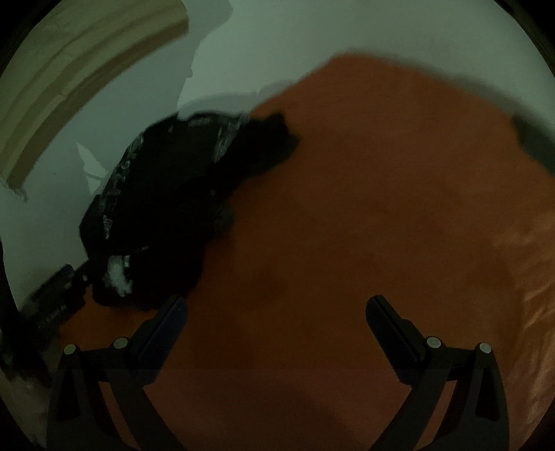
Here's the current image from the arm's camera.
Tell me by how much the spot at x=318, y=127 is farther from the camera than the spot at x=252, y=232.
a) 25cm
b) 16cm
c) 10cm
c) 10cm
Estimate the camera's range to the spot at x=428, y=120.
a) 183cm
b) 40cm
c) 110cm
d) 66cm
b) 40cm
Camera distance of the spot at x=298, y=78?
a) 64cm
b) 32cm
a) 64cm
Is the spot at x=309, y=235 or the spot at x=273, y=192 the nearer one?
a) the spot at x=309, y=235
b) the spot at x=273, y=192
a) the spot at x=309, y=235
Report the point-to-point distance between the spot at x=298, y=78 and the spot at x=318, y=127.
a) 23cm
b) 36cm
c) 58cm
b) 36cm
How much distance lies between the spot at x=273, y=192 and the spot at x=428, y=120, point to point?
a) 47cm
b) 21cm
a) 47cm
